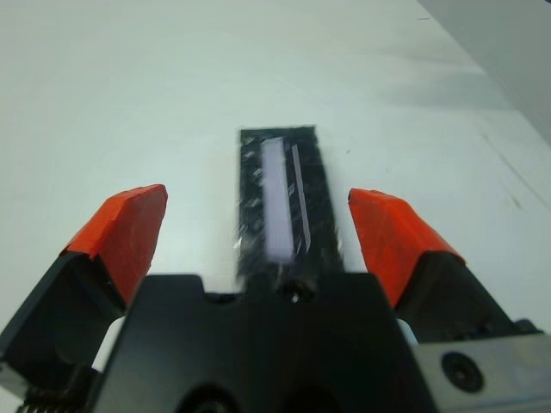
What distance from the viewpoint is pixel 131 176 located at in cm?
18.4

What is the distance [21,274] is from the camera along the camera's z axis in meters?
0.14

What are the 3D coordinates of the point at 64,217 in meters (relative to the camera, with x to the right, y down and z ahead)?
(-0.122, 0.000, 0.162)

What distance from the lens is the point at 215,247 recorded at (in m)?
0.15

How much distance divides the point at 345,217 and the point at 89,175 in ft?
0.59

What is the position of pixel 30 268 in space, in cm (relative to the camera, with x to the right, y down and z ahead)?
(-12.7, 2.9, 14.2)

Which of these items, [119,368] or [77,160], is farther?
[77,160]

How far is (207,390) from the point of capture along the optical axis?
41mm

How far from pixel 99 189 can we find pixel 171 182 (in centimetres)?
4.8

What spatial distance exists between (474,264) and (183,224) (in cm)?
18.1

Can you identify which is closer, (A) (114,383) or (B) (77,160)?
(A) (114,383)

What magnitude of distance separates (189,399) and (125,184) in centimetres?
16.9

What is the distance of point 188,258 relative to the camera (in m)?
0.15

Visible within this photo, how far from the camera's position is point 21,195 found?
17.0 centimetres

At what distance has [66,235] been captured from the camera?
15.5 cm

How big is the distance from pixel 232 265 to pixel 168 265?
0.120 feet

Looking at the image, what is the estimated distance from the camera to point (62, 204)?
0.551 feet

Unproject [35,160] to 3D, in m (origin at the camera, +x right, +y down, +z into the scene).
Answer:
(-0.165, -0.042, 0.190)

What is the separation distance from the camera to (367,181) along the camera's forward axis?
0.635 ft
